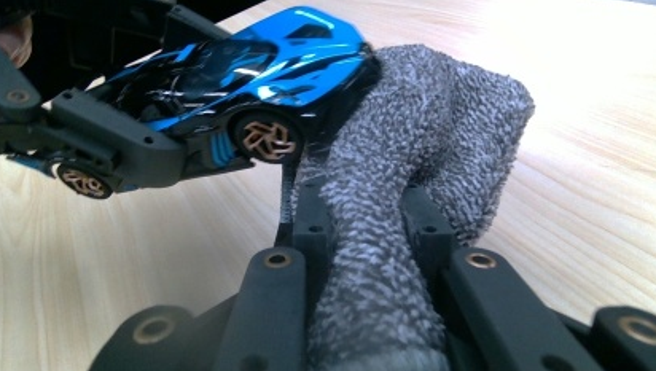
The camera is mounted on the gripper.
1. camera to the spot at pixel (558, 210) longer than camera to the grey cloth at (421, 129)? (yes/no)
Yes.
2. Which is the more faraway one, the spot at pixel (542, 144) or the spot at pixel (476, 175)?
spot at pixel (542, 144)
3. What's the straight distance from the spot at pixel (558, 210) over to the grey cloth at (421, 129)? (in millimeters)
137
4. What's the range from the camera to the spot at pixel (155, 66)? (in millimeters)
128
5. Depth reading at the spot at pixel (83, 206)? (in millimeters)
270
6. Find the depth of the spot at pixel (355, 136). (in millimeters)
97
